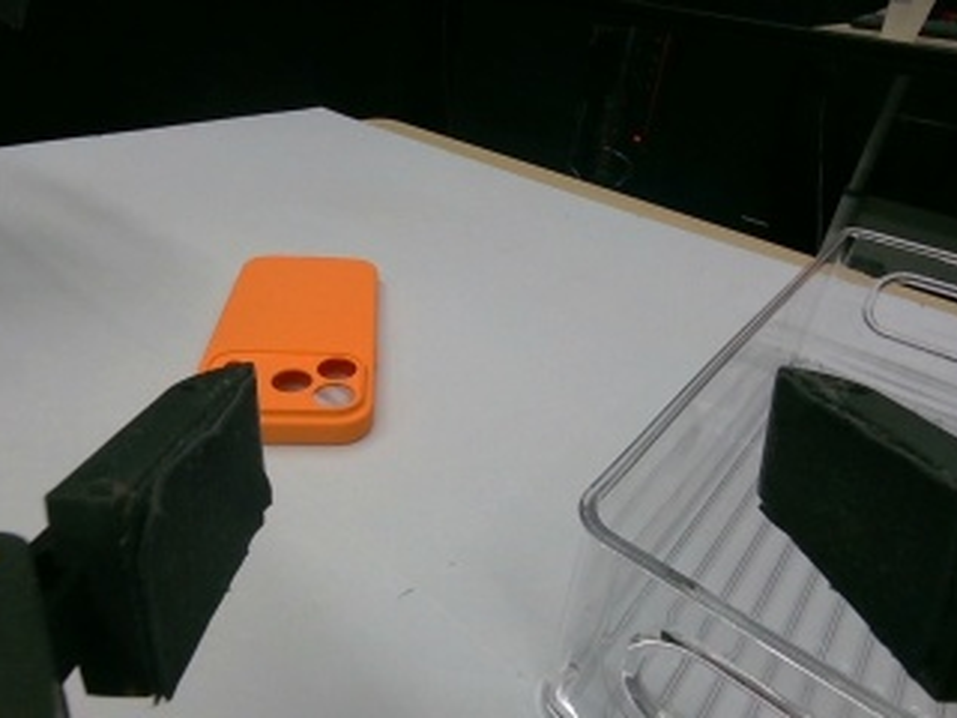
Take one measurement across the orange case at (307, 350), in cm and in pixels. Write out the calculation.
Physical size: about 7.3 cm
Endpoints: (207, 350), (375, 350)
Size in pixels = 375 - 207 = 168 px
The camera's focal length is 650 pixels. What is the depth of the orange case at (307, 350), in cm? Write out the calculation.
Depth = focal length * physical size / size in pixels = 650 * 7.3 / 168 = 28.2 cm
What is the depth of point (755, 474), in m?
0.260
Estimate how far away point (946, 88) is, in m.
1.465
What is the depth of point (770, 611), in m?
0.204
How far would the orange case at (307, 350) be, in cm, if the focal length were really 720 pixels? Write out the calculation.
Depth = focal length * physical size / size in pixels = 720 * 7.3 / 168 = 31.3 cm
